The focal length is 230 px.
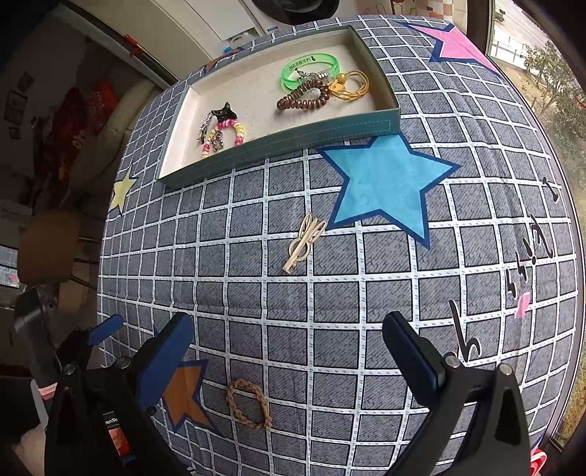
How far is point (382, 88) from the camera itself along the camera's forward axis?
0.175m

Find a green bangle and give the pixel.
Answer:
(309, 69)

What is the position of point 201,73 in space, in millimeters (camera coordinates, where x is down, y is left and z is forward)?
(-372, 178, 344)

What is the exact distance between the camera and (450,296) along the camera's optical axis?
13.9 centimetres

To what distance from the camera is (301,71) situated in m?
0.215

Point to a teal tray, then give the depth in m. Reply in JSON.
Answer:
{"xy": [278, 146], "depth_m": 0.204}

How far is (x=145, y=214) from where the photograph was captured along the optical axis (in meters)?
0.302

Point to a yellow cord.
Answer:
(353, 88)

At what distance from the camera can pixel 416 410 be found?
129mm

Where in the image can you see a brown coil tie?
(304, 100)

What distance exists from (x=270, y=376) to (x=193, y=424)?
5.95 inches

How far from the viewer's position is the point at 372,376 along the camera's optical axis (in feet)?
0.496

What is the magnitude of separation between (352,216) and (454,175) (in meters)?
0.105

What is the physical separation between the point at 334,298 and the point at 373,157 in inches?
5.14

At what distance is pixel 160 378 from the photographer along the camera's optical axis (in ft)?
0.220

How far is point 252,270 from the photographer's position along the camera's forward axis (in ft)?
0.685

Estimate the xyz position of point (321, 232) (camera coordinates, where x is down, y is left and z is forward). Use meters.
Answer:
(-0.015, -0.030, 0.189)

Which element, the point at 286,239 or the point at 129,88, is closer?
the point at 286,239

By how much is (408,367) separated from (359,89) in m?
0.251

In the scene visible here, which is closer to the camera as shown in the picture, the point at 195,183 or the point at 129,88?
the point at 195,183

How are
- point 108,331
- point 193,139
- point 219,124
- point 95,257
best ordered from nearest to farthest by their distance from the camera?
point 108,331, point 219,124, point 193,139, point 95,257

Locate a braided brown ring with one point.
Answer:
[248, 402]

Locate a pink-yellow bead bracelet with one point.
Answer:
[230,133]
